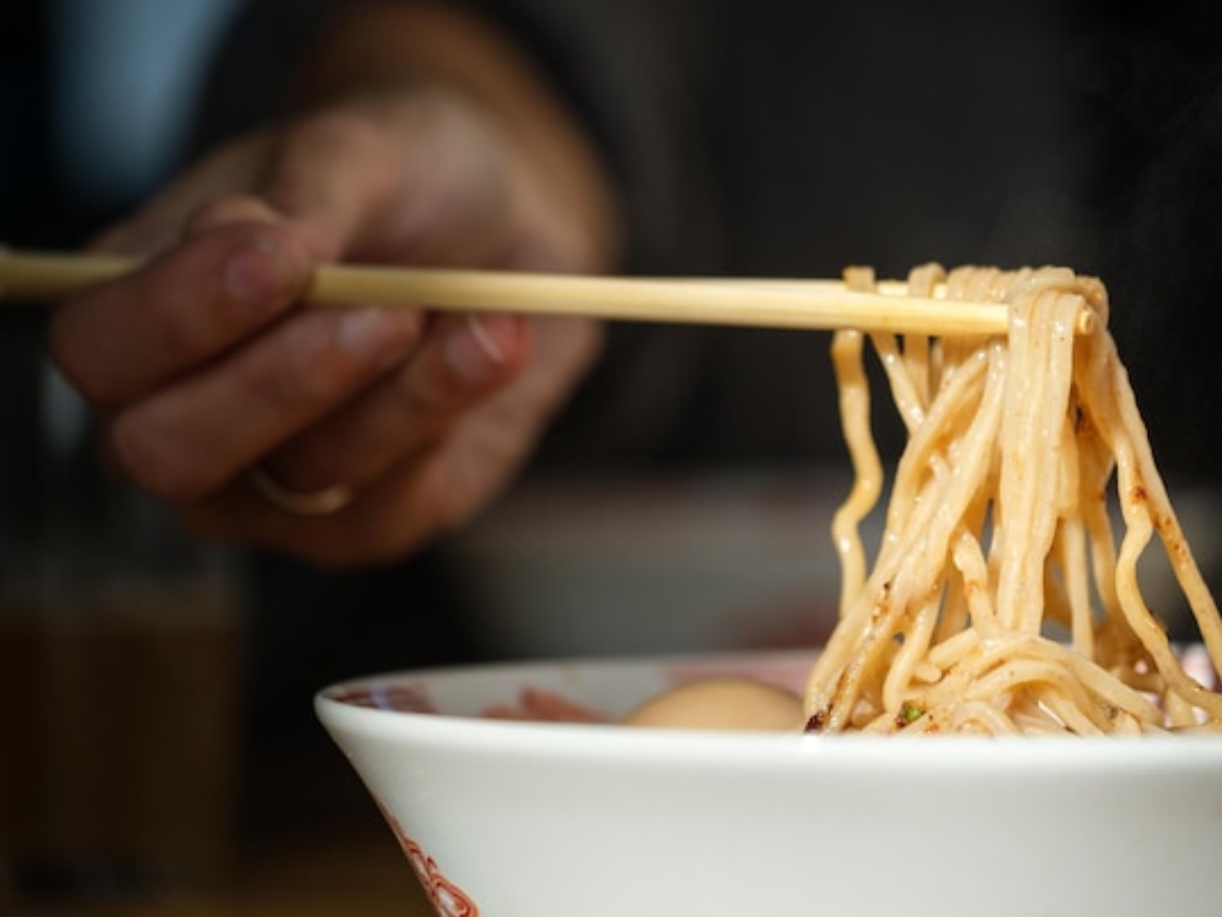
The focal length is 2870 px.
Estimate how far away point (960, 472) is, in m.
0.437
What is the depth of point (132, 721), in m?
0.591
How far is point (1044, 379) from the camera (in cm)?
42.7
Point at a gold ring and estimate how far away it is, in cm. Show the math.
Position in the image: (299, 499)
Endpoints: (252, 483), (347, 506)
Size in the image = √((347 - 252)² + (506 - 483)²) = 98 px
True size ≈ 2.0 cm
Depth = focal length × true size / size in the image = 2870 × 2.0 / 98 = 58.6 cm
